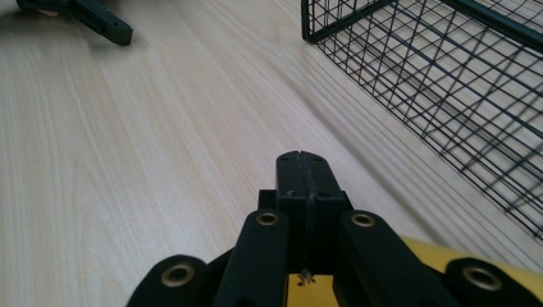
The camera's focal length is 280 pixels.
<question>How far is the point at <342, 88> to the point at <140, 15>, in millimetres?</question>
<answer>214 millimetres.</answer>
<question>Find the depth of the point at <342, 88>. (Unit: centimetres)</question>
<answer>18.8 centimetres.</answer>
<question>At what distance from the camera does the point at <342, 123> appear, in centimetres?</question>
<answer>17.4 centimetres.</answer>
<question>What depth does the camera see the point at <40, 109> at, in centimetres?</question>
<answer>21.7 centimetres.</answer>
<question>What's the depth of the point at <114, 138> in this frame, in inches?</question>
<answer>7.5 inches.</answer>
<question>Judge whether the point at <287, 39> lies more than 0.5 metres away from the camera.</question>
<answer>No.</answer>
